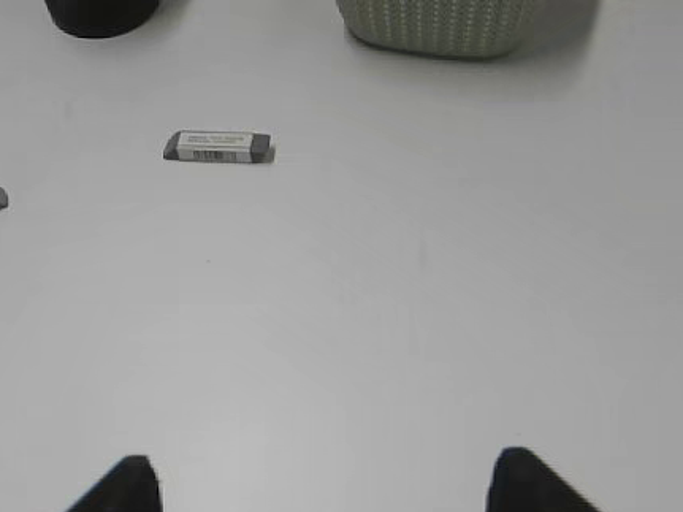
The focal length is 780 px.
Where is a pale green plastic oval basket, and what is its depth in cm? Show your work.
Location: (431, 27)
Opposite edges: (349, 29), (528, 29)
Apparent size = 528 − 349 = 179 px
Real size ≈ 11.1 cm
Distance = focal length × real size / apparent size = 780 × 11.1 / 179 = 48.4 cm
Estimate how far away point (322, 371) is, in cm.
38.5
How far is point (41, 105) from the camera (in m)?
0.50
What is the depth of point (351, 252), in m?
0.42
